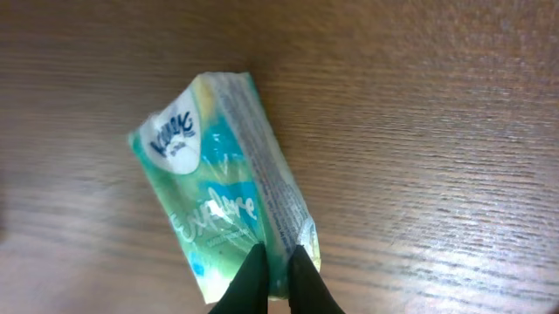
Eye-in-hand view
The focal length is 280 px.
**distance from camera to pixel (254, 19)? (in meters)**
Approximately 0.110 m.

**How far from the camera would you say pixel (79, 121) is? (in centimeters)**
13.9 cm or so.

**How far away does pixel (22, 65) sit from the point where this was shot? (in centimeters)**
It's 13.4 cm away.

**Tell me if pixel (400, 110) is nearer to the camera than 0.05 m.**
No.

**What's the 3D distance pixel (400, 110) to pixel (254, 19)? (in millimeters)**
I get 67 mm.

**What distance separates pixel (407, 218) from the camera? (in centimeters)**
Pixel (407, 218) sits about 12.6 cm away.

